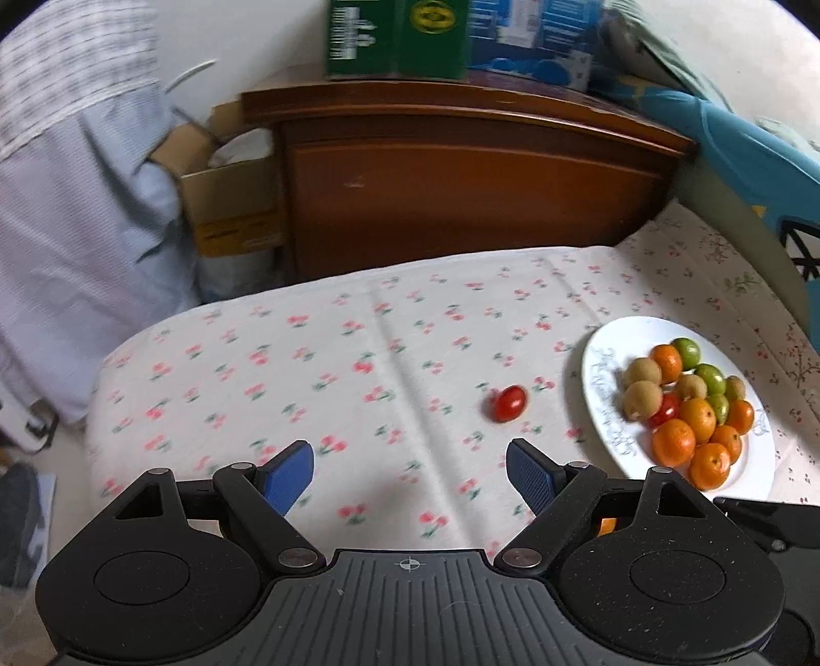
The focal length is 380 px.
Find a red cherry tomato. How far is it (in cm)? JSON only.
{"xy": [508, 406], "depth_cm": 23.8}
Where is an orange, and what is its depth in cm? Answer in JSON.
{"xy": [673, 440], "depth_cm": 20.6}
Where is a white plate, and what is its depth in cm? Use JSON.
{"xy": [628, 338], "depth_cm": 29.4}
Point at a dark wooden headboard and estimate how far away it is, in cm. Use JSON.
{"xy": [397, 172], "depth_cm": 32.3}
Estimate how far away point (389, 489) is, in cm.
20.7
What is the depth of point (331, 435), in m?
0.229
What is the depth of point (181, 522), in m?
0.063
